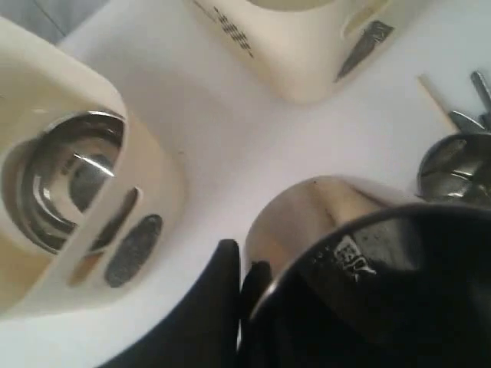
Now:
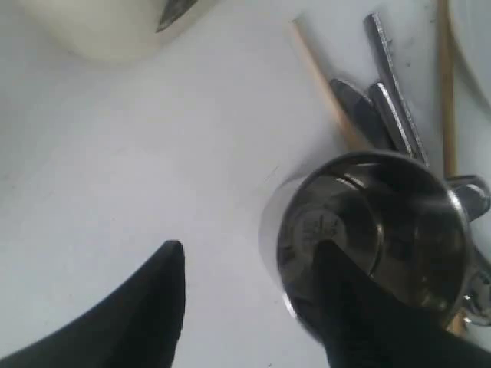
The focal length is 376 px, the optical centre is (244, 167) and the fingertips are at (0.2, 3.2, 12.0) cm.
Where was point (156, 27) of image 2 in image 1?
[333, 80]
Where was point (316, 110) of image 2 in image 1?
[437, 129]
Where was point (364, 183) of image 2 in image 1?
[472, 172]
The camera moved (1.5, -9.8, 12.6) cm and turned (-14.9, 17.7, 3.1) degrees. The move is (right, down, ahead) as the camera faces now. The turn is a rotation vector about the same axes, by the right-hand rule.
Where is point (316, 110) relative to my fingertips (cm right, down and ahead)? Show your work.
Same point in image 1: (437, 129)
Lens distortion: small
With the camera's turn undone = (437, 129) rotated by (14.9, -17.7, -3.1) degrees = (309, 27)
Parallax in y = 27 − 110 = -83 px
Pixels from centre = 27 − 167 = -140 px
Depth = (focal length × move down − pixels from centre × move ahead) / parallax = (376 × (-9.8) − (-140) × 12.6) / (-83) = (-3684.8 − (-1764)) / (-83) = -1920.8 / (-83) = 23.1 cm
Right of the camera = (x − centre x) × depth / focal length = (316 − 244) × 23.1 / 376 = 4.4 cm
Down from the camera = (y − centre y) × depth / focal length = (110 − 167) × 23.1 / 376 = -3.5 cm
Offset = (right, down, depth) − fingertips = (4.4, -3.5, 23.1) − (0.2, 3.2, 12.0) = (4.2, -6.7, 11.1) cm
Between the fingers? no
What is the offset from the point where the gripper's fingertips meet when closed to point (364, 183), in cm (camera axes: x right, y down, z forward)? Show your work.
Same point in image 1: (472, 172)
Lens distortion: small
With the camera's turn undone = (472, 172) rotated by (14.9, -17.7, -3.1) degrees = (336, 69)
Parallax in y = 69 − 183 = -114 px
Pixels from centre = 69 − 167 = -98 px
Depth = (focal length × move down − pixels from centre × move ahead) / parallax = (376 × (-9.8) − (-98) × 12.6) / (-114) = (-3684.8 − (-1234.8)) / (-114) = -2450 / (-114) = 21.5 cm
Right of the camera = (x − centre x) × depth / focal length = (364 − 244) × 21.5 / 376 = 6.9 cm
Down from the camera = (y − centre y) × depth / focal length = (183 − 167) × 21.5 / 376 = 0.9 cm
Offset = (right, down, depth) − fingertips = (6.9, 0.9, 21.5) − (0.2, 3.2, 12.0) = (6.7, -2.3, 9.5) cm
Between the fingers? no
